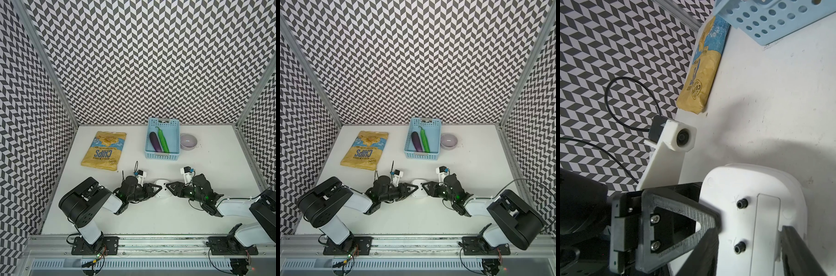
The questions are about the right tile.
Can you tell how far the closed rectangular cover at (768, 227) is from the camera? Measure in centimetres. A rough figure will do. 9cm.
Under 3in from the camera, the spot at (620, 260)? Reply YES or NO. NO.
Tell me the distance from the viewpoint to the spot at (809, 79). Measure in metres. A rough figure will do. 0.13m.
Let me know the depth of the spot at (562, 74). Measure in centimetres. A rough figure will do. 57cm.
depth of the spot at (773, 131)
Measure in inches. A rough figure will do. 6in.
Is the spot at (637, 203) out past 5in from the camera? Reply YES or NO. YES.
